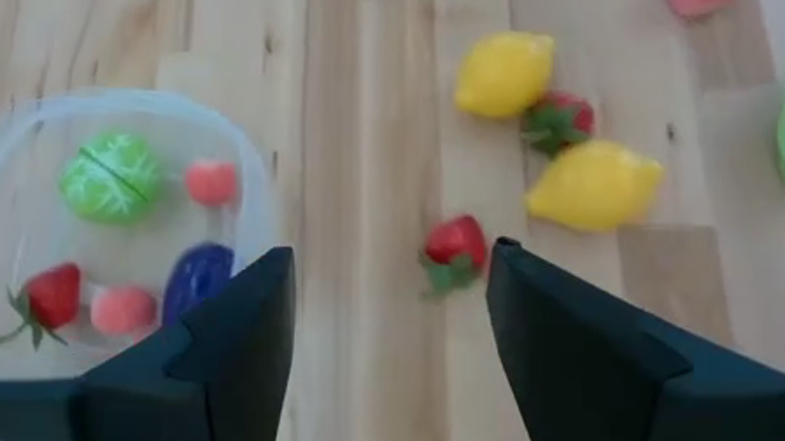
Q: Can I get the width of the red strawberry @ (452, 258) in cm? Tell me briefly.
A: About 3.2 centimeters.
